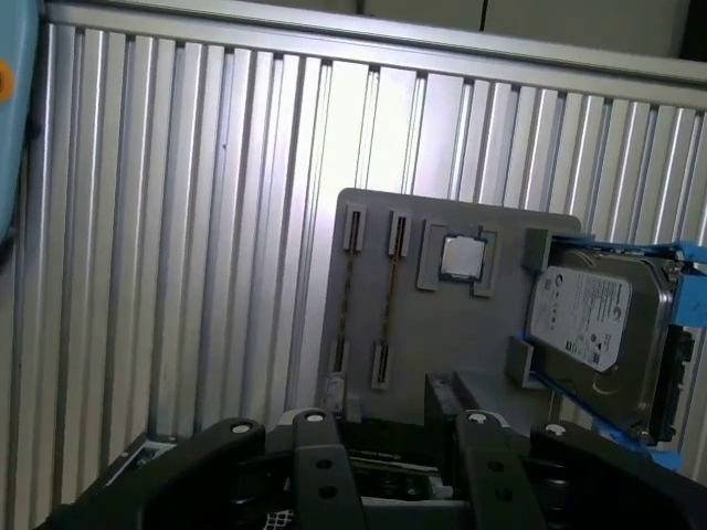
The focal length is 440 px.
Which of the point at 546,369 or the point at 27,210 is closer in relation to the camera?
the point at 546,369

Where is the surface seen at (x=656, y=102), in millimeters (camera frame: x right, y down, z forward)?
(252, -140, 360)

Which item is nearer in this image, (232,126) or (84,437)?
(232,126)

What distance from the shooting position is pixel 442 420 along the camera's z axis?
4.81 inches

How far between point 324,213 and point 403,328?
117 millimetres

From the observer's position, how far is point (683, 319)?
0.712 feet

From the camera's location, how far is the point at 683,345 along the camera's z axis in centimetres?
22.4

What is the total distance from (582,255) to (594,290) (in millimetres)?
31

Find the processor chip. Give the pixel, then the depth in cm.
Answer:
(463, 257), 35.2 cm

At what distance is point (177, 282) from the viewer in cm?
36.9

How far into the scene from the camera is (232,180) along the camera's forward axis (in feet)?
1.182

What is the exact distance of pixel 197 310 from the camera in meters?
0.371

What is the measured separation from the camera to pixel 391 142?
14.14 inches

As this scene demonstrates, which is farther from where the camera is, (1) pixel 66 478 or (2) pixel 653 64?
(1) pixel 66 478

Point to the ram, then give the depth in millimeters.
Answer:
(345, 289), 362 millimeters

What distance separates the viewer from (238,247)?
0.369 m

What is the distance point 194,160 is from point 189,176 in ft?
0.045

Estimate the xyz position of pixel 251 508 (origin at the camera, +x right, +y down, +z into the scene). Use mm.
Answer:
(-25, 58, 104)

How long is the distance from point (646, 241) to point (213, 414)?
40.5 cm
